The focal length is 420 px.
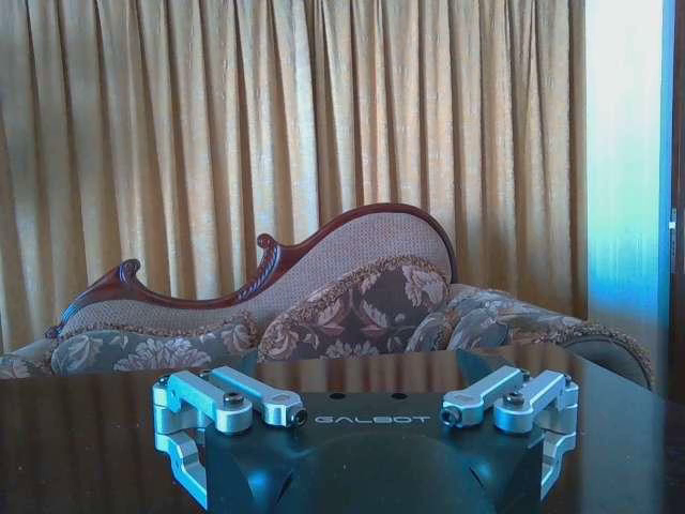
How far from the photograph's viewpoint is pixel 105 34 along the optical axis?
2.135 metres

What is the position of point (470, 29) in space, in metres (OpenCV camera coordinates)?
(0.740, -1.289, 2.331)

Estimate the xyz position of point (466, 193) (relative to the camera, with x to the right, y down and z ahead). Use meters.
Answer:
(0.728, -0.376, 2.384)

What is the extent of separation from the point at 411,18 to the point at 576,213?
4.729 ft

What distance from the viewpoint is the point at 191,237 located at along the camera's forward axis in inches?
89.04

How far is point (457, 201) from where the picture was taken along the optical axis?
238.4cm

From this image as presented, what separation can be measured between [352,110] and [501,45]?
933 mm

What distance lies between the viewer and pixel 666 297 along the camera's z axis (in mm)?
1573

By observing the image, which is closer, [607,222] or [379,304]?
[379,304]

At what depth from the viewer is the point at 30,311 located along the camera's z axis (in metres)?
2.207

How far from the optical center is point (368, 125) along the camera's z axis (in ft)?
7.615

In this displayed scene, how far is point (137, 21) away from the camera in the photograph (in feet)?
7.049

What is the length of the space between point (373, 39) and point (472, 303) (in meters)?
1.632

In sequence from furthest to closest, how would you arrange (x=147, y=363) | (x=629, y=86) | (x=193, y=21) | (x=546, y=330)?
(x=193, y=21)
(x=629, y=86)
(x=147, y=363)
(x=546, y=330)

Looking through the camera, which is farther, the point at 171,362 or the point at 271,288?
the point at 271,288

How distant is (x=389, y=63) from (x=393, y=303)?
148.2 cm

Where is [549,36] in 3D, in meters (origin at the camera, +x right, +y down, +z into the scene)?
(1.211, -1.275, 2.380)

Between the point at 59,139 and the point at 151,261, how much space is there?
0.780 metres

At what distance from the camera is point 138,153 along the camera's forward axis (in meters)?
2.190

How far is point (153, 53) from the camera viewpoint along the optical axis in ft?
7.092

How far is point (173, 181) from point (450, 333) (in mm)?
1690

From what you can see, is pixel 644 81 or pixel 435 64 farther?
pixel 435 64

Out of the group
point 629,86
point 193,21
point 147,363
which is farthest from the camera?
point 193,21
